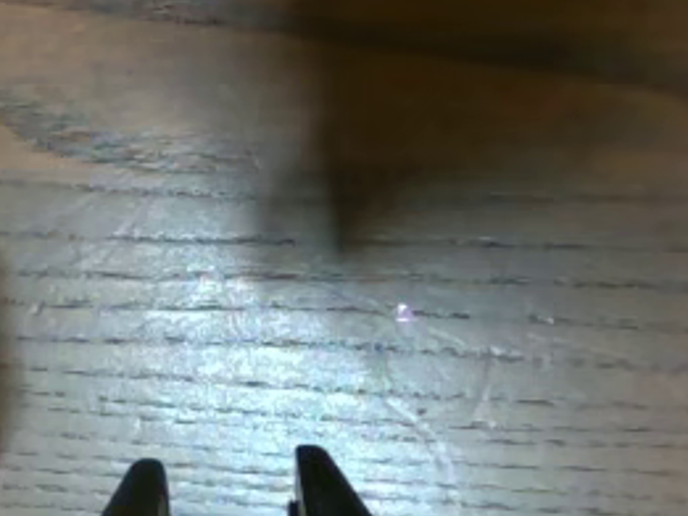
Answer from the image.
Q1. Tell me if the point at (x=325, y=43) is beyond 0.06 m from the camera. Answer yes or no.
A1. Yes.

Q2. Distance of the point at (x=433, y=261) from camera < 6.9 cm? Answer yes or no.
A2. No.

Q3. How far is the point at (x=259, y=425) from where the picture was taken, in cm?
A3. Approximately 12.8 cm.

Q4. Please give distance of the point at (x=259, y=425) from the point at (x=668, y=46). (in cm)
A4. Approximately 7.4 cm.

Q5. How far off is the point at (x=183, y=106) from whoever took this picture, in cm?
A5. Approximately 11.0 cm.

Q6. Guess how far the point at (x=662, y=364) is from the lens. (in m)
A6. Approximately 0.120 m.

